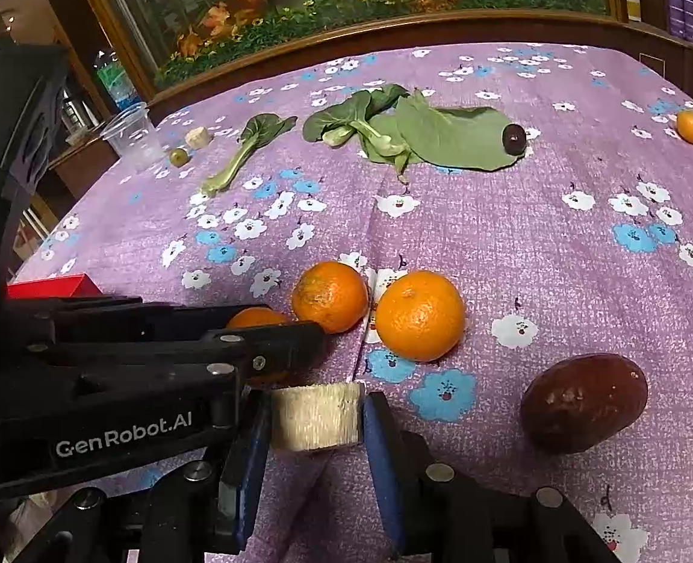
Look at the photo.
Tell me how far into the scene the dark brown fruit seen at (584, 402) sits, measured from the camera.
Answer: 3.7 inches
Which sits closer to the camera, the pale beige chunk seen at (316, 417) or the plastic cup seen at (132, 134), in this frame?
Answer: the pale beige chunk
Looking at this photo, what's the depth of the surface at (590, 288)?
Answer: 5.8 inches
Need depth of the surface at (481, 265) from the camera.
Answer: 6.9 inches
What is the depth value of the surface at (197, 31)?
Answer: 42.1 inches
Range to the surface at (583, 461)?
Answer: 4.0 inches
